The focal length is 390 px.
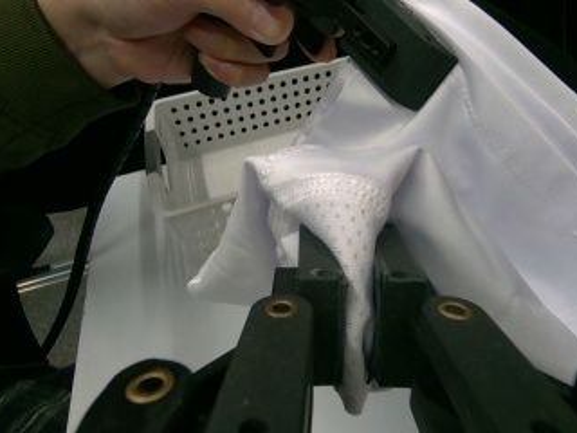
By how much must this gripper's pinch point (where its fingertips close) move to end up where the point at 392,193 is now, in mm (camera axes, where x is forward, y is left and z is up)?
(-14, -12, 12)

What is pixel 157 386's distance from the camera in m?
0.061

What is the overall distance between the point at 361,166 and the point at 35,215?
395 millimetres

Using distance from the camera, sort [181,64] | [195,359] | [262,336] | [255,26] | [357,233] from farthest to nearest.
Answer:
[195,359] > [181,64] > [255,26] > [357,233] > [262,336]

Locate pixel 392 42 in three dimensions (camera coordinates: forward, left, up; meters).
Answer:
(0.136, -0.037, 0.061)

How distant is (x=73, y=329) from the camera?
116.5 cm

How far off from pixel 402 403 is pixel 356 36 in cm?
23.4

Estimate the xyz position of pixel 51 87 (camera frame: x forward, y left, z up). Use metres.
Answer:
(0.237, 0.140, 0.076)

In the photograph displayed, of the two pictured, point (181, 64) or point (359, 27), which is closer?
point (359, 27)

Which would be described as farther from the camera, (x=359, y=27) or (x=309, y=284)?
(x=359, y=27)

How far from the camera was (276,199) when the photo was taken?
10.5 centimetres

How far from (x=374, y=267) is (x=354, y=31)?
0.319 feet

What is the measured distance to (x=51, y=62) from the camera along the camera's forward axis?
22.6 cm

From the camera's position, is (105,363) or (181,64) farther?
(105,363)

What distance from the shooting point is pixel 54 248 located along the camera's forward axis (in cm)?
140.7

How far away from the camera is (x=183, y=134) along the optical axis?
1.617 ft

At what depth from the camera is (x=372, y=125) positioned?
0.130 metres

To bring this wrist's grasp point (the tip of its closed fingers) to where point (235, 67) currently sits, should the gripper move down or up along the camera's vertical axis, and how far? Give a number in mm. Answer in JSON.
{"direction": "up", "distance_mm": 89}

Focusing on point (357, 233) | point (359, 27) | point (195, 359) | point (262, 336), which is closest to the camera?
point (262, 336)

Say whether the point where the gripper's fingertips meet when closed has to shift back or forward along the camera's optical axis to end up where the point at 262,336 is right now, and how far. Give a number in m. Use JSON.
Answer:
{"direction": "back", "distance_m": 0.048}

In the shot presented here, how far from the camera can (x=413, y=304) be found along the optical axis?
7.6cm

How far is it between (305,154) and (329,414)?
21.5 cm

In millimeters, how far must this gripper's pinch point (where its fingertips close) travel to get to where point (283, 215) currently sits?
19

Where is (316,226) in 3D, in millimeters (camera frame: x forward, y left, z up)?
(92, -7, -2)

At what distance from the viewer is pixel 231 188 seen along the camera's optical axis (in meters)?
0.464

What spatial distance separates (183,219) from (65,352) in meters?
1.021

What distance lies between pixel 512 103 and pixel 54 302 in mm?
1444
